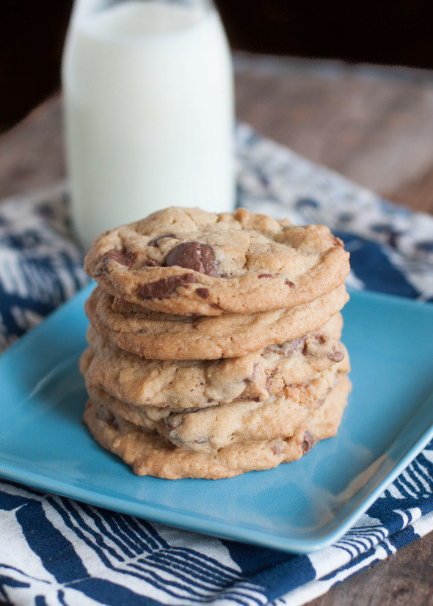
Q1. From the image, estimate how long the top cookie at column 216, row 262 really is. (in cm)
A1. 8.0

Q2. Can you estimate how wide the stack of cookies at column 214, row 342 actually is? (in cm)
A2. 9.2

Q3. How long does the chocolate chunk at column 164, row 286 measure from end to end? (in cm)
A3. 1.8

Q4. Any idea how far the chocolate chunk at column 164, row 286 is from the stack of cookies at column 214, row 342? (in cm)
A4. 2.2

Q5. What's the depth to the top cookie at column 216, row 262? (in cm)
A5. 31.7

